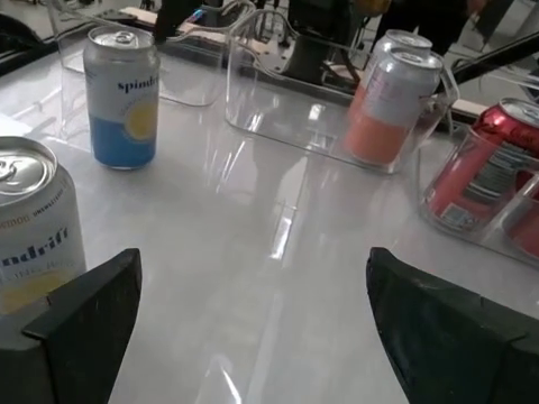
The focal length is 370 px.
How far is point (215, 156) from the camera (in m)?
0.42
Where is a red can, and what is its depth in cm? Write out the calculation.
Pixel: (518, 128)
Endpoints: (468, 136), (518, 186)
Span in the image = √((518 - 468)² + (186 - 136)²) = 71 px
True span ≈ 6.1 cm
Depth = focal length · true span / span in the image = 370 · 6.1 / 71 = 31.8 cm
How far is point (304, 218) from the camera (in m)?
0.36
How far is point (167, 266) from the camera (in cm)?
29.8
